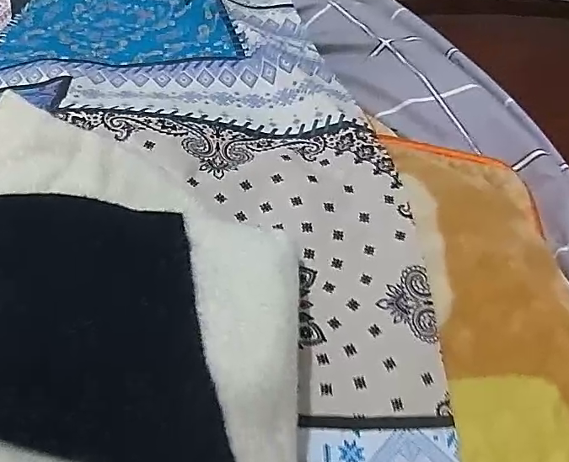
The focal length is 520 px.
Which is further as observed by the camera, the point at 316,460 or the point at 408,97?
the point at 408,97

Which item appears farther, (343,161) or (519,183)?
(519,183)

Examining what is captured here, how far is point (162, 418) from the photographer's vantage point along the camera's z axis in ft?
0.56

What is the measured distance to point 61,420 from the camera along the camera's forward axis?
15.3 centimetres

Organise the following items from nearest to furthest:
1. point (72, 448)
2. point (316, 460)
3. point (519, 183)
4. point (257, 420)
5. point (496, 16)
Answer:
1. point (72, 448)
2. point (257, 420)
3. point (316, 460)
4. point (519, 183)
5. point (496, 16)

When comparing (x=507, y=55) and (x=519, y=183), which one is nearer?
(x=519, y=183)

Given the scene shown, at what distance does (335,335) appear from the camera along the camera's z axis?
0.893ft

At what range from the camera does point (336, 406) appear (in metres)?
0.24

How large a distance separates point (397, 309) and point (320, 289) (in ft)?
0.15

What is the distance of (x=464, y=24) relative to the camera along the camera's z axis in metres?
1.64

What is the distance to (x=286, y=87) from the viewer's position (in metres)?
0.41

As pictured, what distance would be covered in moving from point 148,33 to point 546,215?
39.3cm

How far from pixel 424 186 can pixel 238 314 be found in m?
0.18

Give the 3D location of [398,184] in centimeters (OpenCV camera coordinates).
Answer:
(7.5, -3.2, 33.7)

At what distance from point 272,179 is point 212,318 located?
0.14 meters

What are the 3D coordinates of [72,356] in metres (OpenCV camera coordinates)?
(-0.076, 0.045, 0.173)

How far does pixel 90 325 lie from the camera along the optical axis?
0.614 feet

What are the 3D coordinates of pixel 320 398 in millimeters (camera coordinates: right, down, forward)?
(20, 80, 246)

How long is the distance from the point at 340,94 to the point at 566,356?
253mm

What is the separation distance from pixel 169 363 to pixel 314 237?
0.469ft

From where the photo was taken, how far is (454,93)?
44.1cm

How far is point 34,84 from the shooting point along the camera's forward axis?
375 mm

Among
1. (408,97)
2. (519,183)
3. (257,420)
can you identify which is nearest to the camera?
(257,420)
